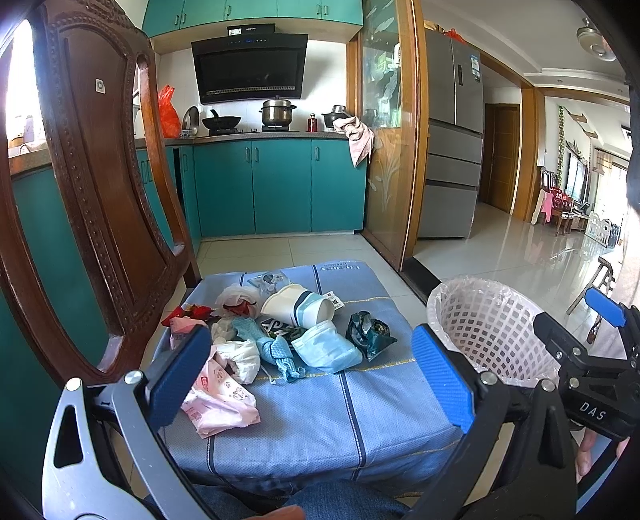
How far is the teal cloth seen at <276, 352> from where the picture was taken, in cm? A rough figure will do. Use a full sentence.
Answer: Relative to the camera, the teal cloth seen at <276, 352> sits at a depth of 30 cm.
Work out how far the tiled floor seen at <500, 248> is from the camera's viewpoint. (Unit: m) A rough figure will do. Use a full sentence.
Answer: Looking through the camera, the tiled floor seen at <500, 248> is about 1.86 m away.
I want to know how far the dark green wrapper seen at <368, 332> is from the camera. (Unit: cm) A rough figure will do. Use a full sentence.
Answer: In camera coordinates, the dark green wrapper seen at <368, 332> has a depth of 30 cm.
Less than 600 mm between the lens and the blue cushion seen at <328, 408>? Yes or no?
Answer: yes
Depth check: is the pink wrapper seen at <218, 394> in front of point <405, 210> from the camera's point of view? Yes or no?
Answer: yes
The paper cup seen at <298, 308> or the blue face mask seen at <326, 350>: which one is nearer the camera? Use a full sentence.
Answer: Between the blue face mask seen at <326, 350> and the paper cup seen at <298, 308>, the nearer to the camera turns out to be the blue face mask.
